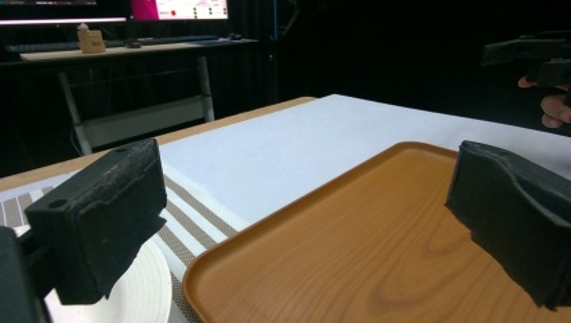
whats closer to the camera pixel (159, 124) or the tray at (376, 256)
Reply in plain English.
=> The nearer one is the tray at (376, 256).
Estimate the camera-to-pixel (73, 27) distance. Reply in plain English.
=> That's 134.8cm.
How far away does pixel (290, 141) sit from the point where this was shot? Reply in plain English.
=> It's roughly 48.5cm from the lens.
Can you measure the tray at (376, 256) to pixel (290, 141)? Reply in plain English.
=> Somewhere around 27.5cm.
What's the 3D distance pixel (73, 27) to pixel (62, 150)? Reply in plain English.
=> ~60.4cm
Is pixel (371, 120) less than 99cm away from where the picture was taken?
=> Yes.
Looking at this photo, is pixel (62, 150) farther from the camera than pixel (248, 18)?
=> No.
